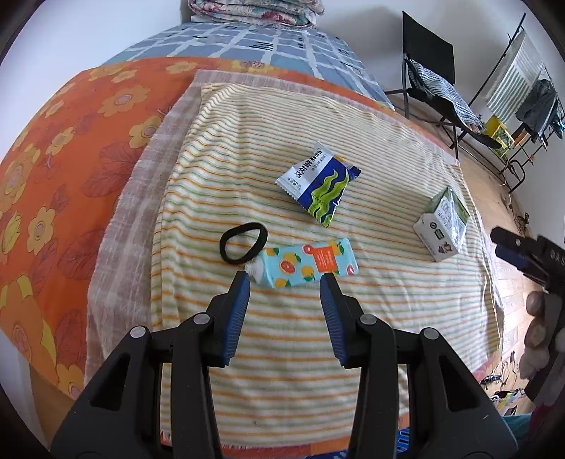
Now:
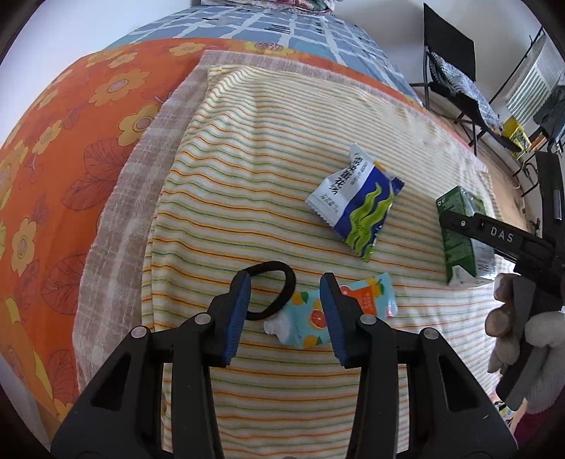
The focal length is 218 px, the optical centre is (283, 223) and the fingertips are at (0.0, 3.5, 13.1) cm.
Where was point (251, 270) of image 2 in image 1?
[235, 230]
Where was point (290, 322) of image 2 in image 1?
[264, 267]
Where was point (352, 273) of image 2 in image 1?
[315, 236]
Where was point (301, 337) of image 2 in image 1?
[273, 278]
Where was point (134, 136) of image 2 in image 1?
[143, 141]
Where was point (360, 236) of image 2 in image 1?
[320, 207]
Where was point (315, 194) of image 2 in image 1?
[283, 177]
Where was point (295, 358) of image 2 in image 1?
[269, 300]
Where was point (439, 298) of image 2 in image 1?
[402, 264]
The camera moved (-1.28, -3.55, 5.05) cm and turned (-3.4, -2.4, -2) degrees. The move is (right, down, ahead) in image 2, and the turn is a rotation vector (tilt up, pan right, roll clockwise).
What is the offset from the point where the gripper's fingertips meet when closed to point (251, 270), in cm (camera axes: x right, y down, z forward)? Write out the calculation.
In image 1: (235, 230)
Lens distortion: small
Corrected for the turn = (235, 230) rotated by (3.4, 2.4, 2) degrees = (245, 216)
Shift in y = 216 − 270 = -54 px
Pixels from centre = 216 − 223 = -7 px
Depth = (focal length × move down − pixels from centre × move ahead) ÷ shift = (218 × (-3.55) − (-7) × 5.05) ÷ (-54) = (-773.9 − (-35.35)) ÷ (-54) = -738.55 ÷ (-54) = 13.7 cm
Right of the camera = (x − centre x) × depth ÷ focal length = (251 − 283) × 13.7 ÷ 218 = -2.0 cm
Down from the camera = (y − centre y) × depth ÷ focal length = (270 − 223) × 13.7 ÷ 218 = 3.0 cm
Offset = (right, down, depth) − fingertips = (-2.0, 3.0, 13.7) − (0.0, 3.5, 13.1) = (-2.0, -0.5, 0.6) cm
Would the fingertips close on that exact spot? maybe
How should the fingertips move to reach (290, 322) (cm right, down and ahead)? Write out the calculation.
In image 1: (264, 267)
Lens distortion: too large to triangulate
Depth by eye ≈ 11.8 cm
Right of the camera ≈ 0.4 cm
Down from the camera ≈ 5.8 cm
Offset = (right, down, depth) − fingertips = (0.4, 5.8, 11.8) − (0.0, 3.5, 13.1) = (0.4, 2.3, -1.3) cm
Would the fingertips close on that exact spot? no
